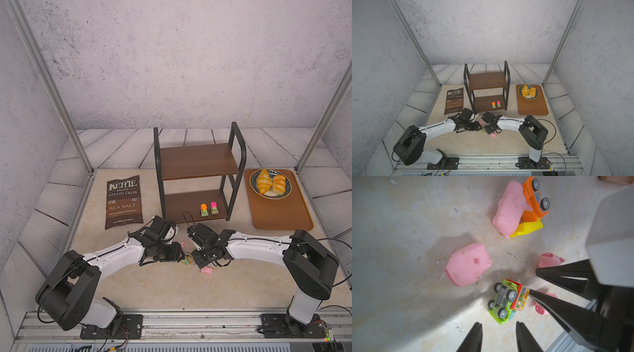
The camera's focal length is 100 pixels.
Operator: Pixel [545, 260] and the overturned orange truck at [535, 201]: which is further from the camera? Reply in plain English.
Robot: Pixel [545, 260] sits farther back.
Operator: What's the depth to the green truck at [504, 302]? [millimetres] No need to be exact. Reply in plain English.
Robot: 111 millimeters from the camera.
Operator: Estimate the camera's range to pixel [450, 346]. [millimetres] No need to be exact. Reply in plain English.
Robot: It's about 111 millimeters away.
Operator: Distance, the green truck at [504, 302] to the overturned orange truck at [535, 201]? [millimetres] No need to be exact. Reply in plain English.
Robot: roughly 109 millimeters
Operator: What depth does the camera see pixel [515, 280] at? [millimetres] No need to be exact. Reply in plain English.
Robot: I'd estimate 147 millimeters.
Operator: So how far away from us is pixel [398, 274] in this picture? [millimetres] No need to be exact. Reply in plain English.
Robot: Approximately 82 millimeters.
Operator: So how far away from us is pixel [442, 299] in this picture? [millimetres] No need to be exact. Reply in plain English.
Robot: 101 millimeters from the camera.
